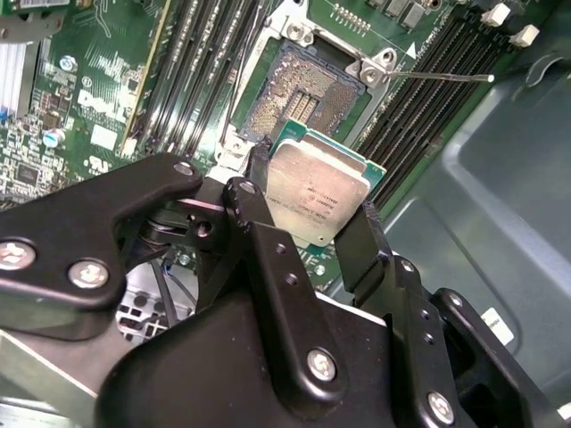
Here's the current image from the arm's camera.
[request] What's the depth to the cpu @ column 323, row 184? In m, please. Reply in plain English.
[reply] The cpu @ column 323, row 184 is at a depth of 0.143 metres.
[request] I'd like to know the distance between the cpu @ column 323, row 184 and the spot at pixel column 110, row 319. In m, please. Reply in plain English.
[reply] In the real scene, the cpu @ column 323, row 184 and the spot at pixel column 110, row 319 are separated by 0.098 metres, point to point.
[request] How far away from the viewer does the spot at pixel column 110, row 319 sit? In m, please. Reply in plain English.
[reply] Measured from the camera, the spot at pixel column 110, row 319 is 0.063 metres away.
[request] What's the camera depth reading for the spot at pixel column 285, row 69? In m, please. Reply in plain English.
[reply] The camera depth at the spot at pixel column 285, row 69 is 0.189 metres.
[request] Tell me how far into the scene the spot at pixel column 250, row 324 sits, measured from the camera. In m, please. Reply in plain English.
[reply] From the lens, the spot at pixel column 250, row 324 is about 0.072 metres away.
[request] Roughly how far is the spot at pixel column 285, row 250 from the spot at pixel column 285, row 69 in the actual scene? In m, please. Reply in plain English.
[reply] A string stretched from the spot at pixel column 285, row 250 to the spot at pixel column 285, row 69 would measure 0.132 metres.
